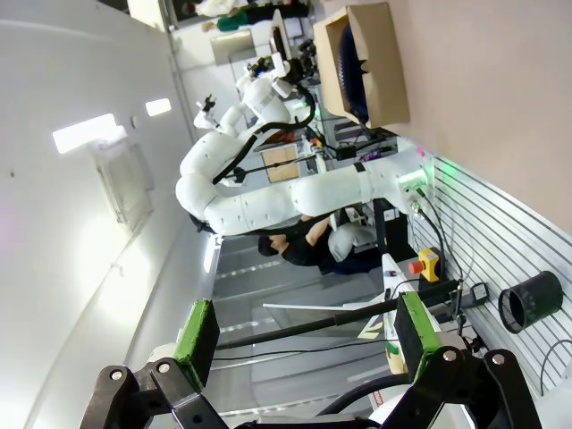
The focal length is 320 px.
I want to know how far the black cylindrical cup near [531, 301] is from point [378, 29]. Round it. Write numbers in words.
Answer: Fifty-three centimetres
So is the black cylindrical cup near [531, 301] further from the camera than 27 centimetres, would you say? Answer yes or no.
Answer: Yes
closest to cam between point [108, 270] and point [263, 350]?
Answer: Point [108, 270]
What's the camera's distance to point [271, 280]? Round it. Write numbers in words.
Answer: Four hundred forty-seven centimetres
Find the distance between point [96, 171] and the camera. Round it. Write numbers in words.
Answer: Two hundred thirty-five centimetres
